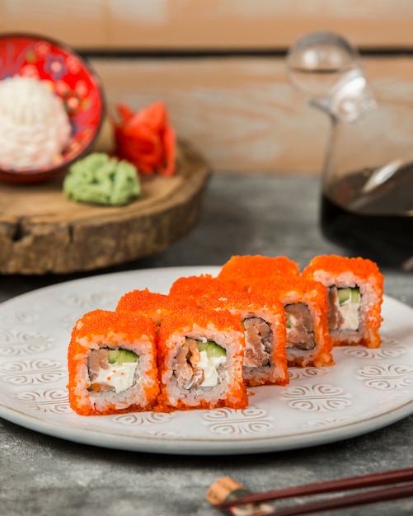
Query: The green wasabi paste length? (in cm) Roughly is fine.
Result: 4
Query: How far off is the green wasabi paste from whoever took this picture? (in cm) Roughly is fine.
Result: 68
